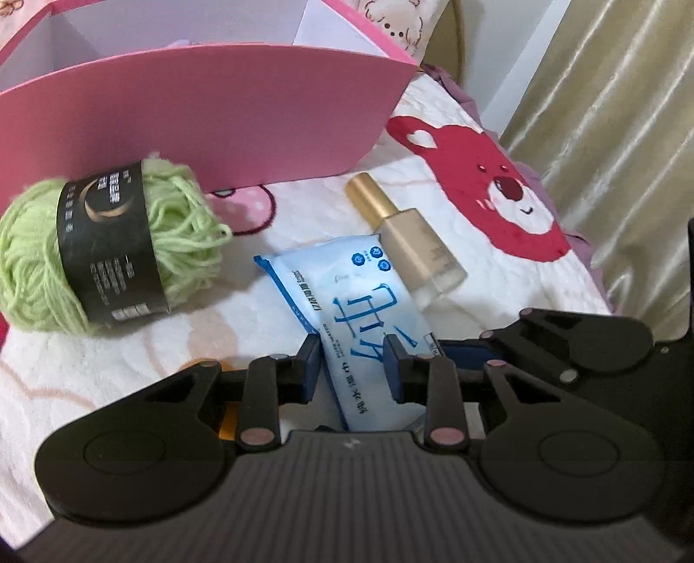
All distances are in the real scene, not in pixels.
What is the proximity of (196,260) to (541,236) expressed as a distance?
332 millimetres

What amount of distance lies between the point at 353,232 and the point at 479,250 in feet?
0.374

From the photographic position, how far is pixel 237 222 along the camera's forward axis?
0.201 m

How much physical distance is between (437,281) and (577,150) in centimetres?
60.6

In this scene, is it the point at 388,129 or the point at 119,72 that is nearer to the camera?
the point at 119,72

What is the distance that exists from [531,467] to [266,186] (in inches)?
8.94

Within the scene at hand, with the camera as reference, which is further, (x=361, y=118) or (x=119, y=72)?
(x=361, y=118)

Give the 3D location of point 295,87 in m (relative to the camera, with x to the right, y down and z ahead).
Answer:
(-0.031, -0.102, 0.160)

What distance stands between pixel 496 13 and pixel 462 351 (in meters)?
0.846

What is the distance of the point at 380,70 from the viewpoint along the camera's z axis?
0.564 feet

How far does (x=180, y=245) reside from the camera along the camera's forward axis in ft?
0.400

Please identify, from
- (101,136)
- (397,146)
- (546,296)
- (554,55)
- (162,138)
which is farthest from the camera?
(554,55)

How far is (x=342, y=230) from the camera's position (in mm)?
229

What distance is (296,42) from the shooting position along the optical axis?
0.302 m

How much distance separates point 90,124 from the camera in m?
0.108

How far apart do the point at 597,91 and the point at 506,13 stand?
0.325 m

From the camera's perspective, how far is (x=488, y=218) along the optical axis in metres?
0.292

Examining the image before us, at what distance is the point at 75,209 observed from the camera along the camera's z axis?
9.7cm

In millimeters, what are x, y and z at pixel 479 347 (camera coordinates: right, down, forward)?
(65, 40, 152)

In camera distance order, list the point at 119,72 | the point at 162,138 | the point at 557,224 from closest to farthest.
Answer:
the point at 119,72, the point at 162,138, the point at 557,224

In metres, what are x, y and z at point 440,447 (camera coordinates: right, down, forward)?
(0.018, 0.035, 0.056)

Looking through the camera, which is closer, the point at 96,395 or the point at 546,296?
the point at 96,395

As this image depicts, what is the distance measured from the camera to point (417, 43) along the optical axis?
367 millimetres
